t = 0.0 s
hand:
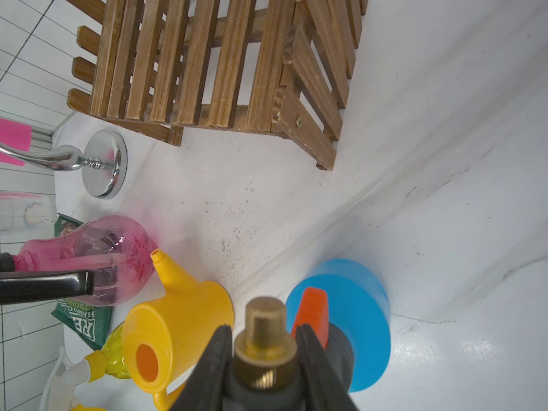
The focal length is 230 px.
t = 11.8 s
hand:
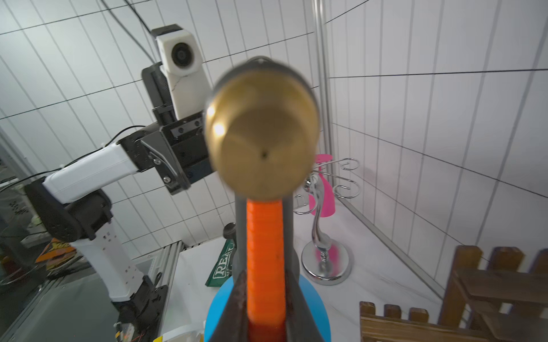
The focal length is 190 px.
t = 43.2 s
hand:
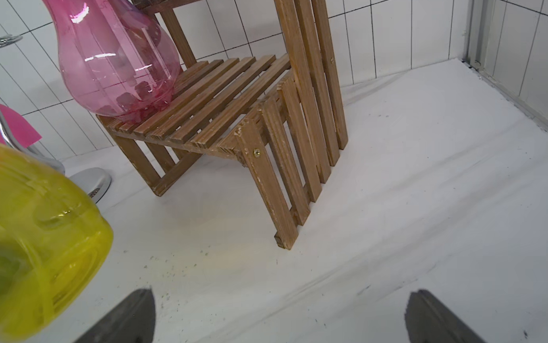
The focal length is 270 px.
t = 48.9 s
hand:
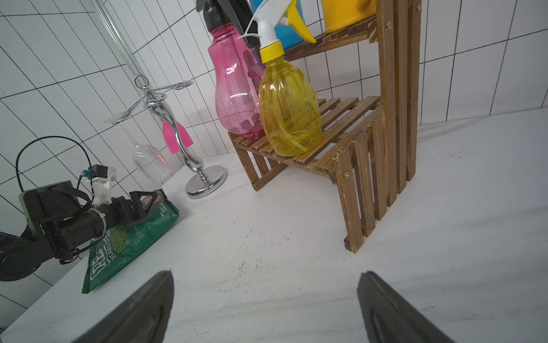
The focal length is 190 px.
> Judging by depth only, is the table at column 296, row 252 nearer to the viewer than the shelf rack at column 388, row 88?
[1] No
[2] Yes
1
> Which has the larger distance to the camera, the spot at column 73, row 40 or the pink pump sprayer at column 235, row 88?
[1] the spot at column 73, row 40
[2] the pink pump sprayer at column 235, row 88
1
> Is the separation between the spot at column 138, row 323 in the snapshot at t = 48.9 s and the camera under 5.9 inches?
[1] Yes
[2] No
1
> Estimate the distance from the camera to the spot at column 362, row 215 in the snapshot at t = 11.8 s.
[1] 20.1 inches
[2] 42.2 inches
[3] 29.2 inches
3
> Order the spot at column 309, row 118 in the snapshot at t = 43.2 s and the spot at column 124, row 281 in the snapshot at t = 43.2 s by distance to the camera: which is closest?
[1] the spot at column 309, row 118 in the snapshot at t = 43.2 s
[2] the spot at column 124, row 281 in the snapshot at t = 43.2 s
1
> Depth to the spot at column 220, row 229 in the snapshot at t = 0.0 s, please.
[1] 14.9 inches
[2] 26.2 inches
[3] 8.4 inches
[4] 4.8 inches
1
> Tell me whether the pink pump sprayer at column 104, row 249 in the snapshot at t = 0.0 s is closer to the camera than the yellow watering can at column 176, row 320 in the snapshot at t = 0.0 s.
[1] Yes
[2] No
2
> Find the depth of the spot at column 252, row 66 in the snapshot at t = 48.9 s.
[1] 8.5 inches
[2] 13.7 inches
2
